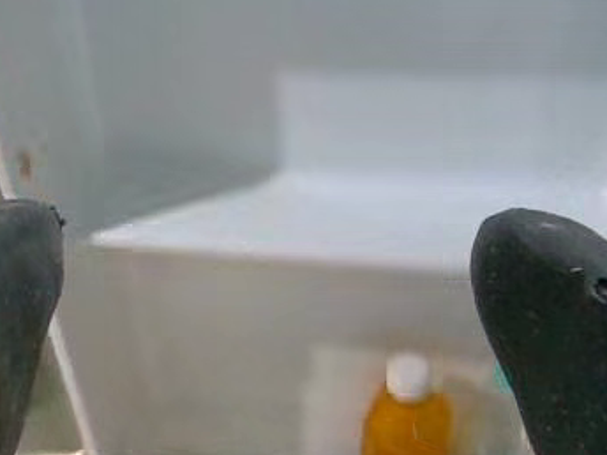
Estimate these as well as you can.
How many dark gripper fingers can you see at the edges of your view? I can see two dark gripper fingers, one on each side.
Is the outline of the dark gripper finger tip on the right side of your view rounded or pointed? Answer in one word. Rounded
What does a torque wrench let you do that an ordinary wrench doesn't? A torque wrench lets you tighten a bolt or nut to a specific, measured torque.
How far into the scene is the orange bottle at column 404, row 452, counting from the camera? Around 0.565 metres.
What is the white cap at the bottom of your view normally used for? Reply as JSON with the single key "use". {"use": "closing a bottle so its contents don't spill"}
